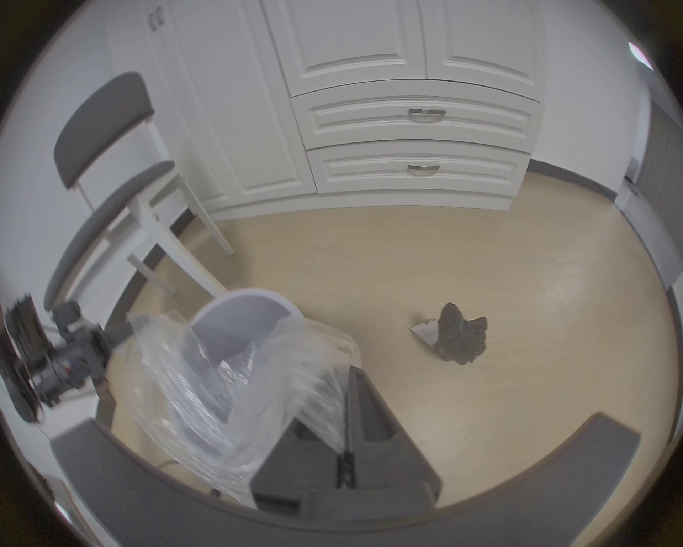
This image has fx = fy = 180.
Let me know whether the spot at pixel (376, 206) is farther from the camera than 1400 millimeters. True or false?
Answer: False.
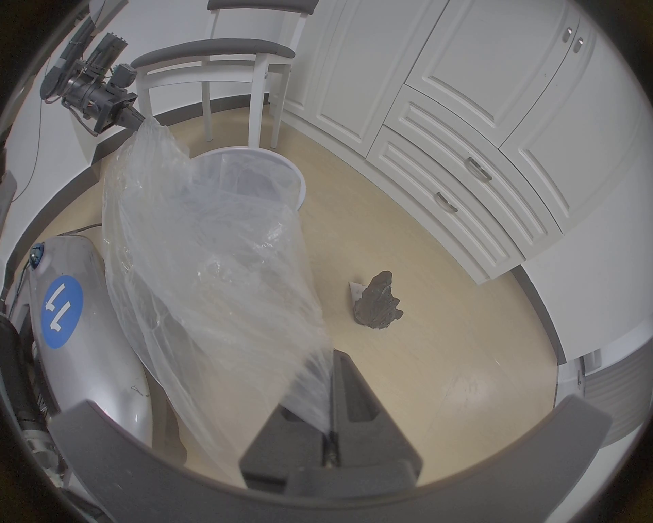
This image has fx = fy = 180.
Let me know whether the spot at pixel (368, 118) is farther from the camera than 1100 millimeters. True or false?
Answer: False.
